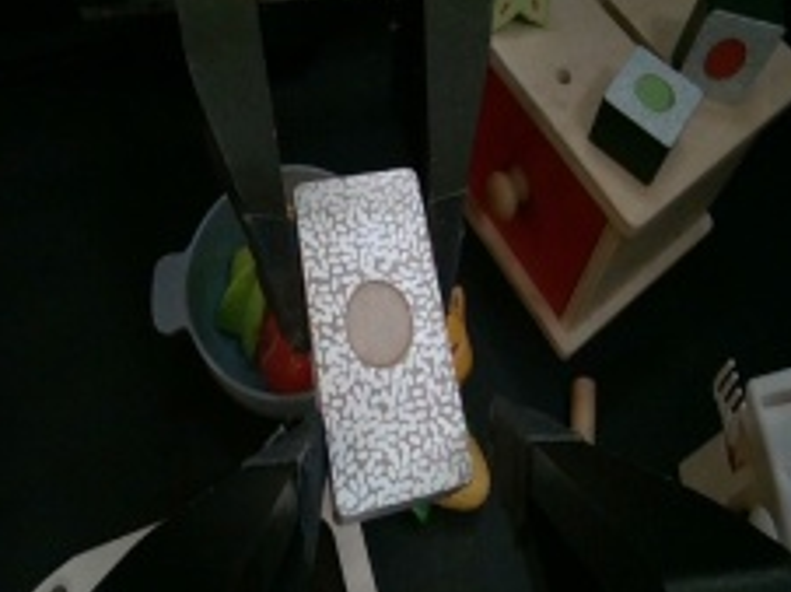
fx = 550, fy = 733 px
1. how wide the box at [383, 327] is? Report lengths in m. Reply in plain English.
The true width of the box at [383, 327] is 0.036 m.
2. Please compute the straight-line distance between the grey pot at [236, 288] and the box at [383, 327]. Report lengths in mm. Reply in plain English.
Taking depth into account, the grey pot at [236, 288] and the box at [383, 327] are 193 mm apart.
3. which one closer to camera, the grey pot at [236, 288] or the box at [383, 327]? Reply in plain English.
From the camera's viewpoint, the closer of the grey pot at [236, 288] and the box at [383, 327] is the box.
